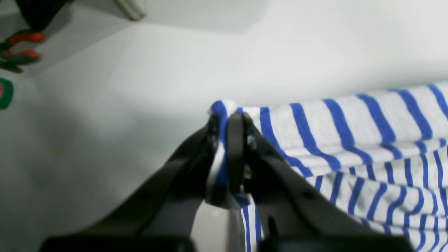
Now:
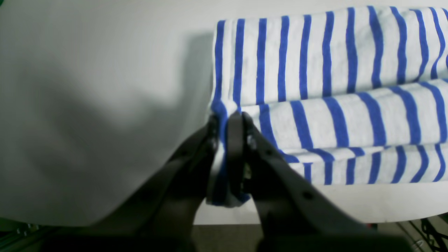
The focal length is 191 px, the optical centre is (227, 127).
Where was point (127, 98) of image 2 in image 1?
hidden
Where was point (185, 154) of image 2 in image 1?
on the gripper
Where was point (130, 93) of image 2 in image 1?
hidden
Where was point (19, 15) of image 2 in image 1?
[45, 125]
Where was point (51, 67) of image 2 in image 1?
[67, 172]
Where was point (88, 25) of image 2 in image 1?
[108, 139]
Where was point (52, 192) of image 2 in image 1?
out of view
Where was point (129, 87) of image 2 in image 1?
hidden
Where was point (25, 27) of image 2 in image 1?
[49, 135]
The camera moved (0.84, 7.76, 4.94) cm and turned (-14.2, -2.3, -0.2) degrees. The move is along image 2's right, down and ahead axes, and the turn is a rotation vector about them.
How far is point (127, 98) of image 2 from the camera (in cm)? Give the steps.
Match in image 1: hidden, so can't triangulate
Depth by eye ~ 24.4 cm
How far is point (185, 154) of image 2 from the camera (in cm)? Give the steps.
Match in image 1: it moves with the camera, so can't triangulate
Depth by eye ~ 8.6 cm
